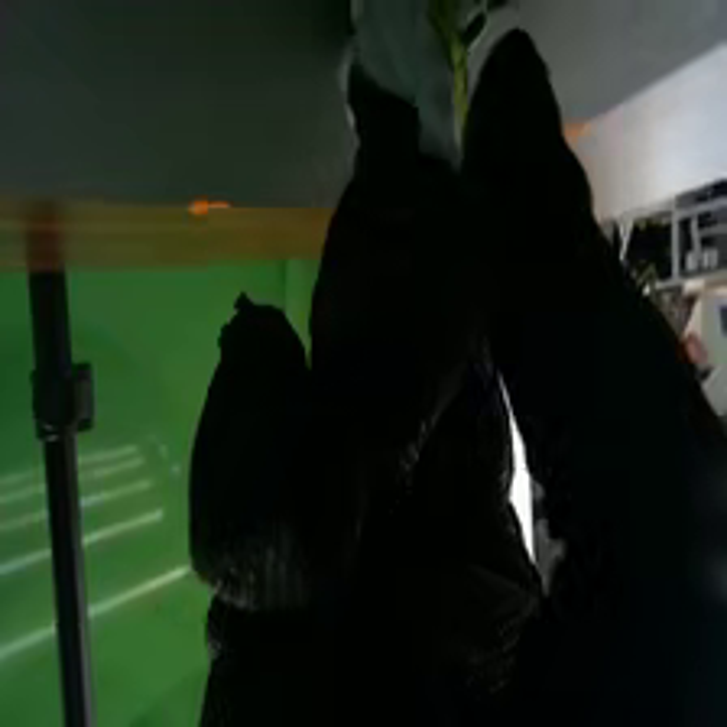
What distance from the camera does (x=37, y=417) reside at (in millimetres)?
275

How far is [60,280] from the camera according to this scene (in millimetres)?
281

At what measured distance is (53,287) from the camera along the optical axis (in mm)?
276

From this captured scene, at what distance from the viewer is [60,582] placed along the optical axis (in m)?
0.28

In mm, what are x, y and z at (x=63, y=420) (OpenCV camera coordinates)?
(-235, 26, 281)

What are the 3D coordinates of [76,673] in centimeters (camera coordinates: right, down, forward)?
(-23.1, 14.0, 28.8)

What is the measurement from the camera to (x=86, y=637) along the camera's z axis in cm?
29.6

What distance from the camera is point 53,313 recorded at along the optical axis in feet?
0.91

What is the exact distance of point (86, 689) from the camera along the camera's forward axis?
0.29 m

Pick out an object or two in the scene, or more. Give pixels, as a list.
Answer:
- green stem (459, 76)

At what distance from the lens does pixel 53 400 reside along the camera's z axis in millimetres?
278
